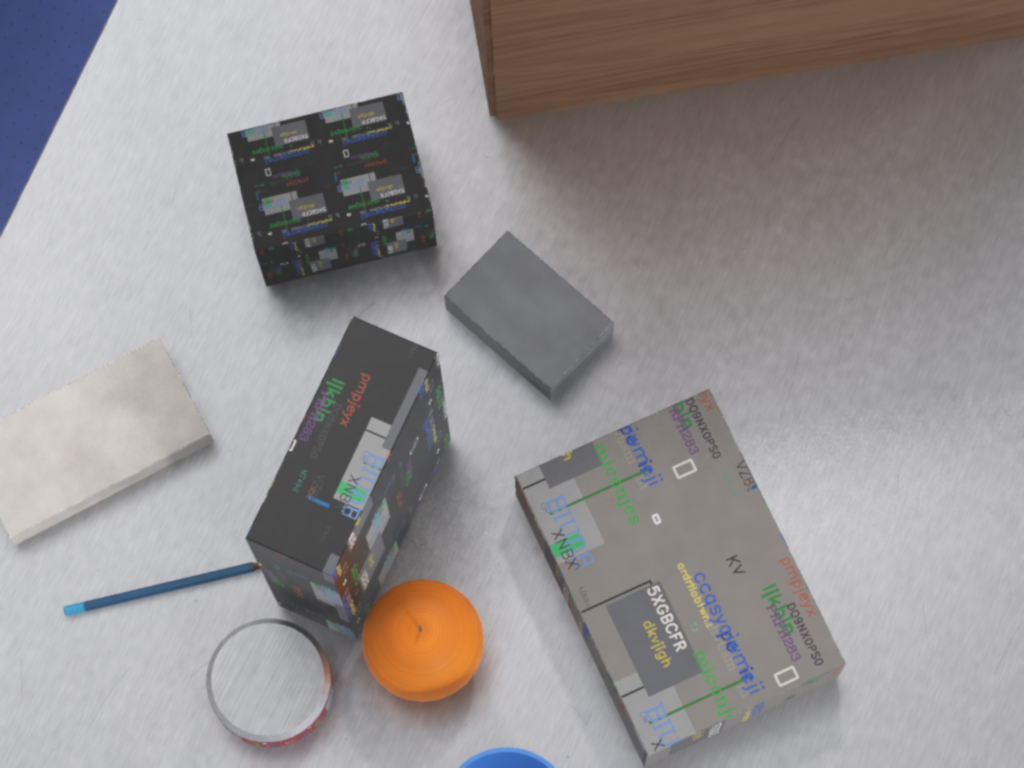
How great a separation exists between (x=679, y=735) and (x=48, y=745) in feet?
1.429

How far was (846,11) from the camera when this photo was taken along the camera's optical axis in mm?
1948

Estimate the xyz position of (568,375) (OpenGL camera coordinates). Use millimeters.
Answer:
(40, 6, -1967)

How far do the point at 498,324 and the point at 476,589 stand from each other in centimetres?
18.7

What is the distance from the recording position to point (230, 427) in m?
1.980

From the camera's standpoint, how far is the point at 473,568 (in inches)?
76.76

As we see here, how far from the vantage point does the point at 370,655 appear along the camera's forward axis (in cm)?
187.8

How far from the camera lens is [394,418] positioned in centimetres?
175.2

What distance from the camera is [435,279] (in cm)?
200.7

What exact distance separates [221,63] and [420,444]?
14.82 inches

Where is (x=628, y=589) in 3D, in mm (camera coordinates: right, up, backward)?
(79, -139, -1885)

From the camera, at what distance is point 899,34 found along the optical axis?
6.582 feet

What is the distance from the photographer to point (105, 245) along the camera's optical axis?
2.017m

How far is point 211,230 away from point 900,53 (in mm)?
519
